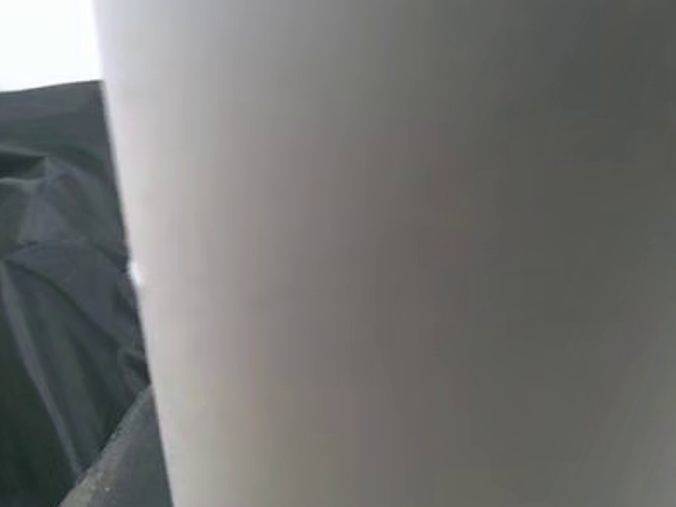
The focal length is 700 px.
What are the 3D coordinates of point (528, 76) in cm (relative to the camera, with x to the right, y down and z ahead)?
(1.1, -1.0, 4.1)

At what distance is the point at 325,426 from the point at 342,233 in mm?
15

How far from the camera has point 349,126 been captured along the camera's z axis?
42 millimetres

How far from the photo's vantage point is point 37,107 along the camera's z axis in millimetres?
450

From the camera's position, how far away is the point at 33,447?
213 millimetres

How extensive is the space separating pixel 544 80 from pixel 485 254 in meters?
0.011

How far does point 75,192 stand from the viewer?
1.156 ft

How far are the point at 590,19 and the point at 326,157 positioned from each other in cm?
1.7

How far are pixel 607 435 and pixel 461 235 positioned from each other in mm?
19

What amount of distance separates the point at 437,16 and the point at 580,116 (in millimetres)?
10

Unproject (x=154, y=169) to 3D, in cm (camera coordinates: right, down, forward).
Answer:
(-1.3, -0.6, 4.8)

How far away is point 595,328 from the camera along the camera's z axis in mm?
47

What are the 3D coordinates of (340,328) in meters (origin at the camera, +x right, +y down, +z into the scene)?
(0.000, 0.005, 0.048)

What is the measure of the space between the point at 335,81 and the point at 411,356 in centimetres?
1.9

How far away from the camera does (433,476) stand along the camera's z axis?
0.052m

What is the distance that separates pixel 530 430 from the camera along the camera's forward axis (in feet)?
0.164

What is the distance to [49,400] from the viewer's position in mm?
228

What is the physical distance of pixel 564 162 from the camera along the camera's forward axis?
4.3cm
